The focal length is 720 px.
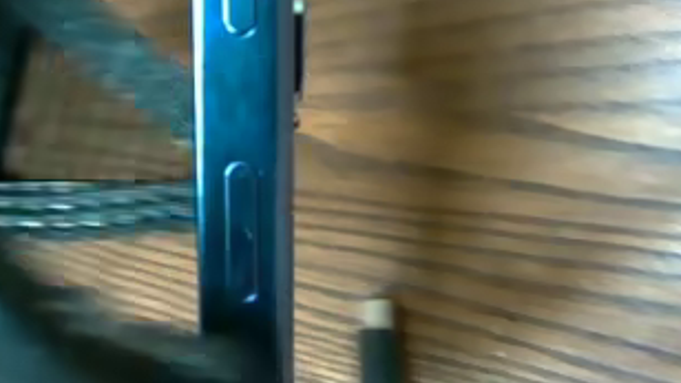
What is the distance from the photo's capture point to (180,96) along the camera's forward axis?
0.138 meters

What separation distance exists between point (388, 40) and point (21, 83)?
9.0cm

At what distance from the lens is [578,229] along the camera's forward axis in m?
0.162

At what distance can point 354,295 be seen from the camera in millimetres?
189

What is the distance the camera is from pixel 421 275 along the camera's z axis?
180 mm

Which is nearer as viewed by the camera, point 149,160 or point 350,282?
point 350,282

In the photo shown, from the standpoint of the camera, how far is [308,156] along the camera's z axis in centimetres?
19.6

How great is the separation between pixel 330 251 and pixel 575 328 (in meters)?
0.063

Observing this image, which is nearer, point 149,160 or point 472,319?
point 472,319

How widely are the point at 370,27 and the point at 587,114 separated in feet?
0.191

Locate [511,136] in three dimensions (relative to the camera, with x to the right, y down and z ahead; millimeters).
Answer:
(39, -13, 169)

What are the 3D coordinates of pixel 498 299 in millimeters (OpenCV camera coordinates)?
(36, 25, 170)

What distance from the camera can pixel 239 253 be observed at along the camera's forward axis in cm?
6.9

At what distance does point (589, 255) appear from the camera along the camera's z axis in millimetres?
161

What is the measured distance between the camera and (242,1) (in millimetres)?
67

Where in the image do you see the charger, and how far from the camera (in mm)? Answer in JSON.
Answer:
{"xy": [383, 375], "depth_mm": 181}

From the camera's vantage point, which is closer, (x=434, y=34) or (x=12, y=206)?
(x=12, y=206)

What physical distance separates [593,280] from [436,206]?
0.039 meters
